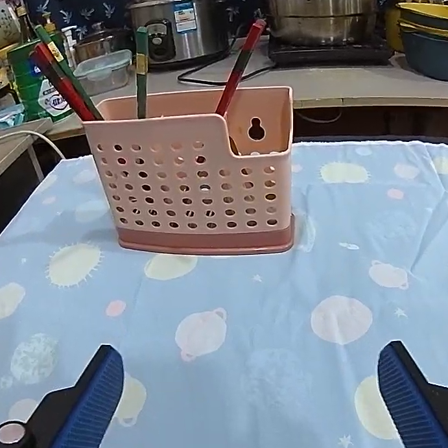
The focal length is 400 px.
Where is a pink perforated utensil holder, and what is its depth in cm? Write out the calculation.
Position in the image: (181, 193)
Edges: (187, 90), (192, 253)
Apparent size = √((192 − 187)² + (253 − 90)²) = 163 px
Physical size ≈ 15.9 cm
Distance = focal length × physical size ÷ apparent size = 400 × 15.9 ÷ 163 = 39.0 cm
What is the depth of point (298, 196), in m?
0.459
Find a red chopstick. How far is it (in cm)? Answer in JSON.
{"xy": [257, 29], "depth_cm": 25.6}
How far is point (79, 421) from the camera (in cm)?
7.5
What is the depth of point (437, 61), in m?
0.691
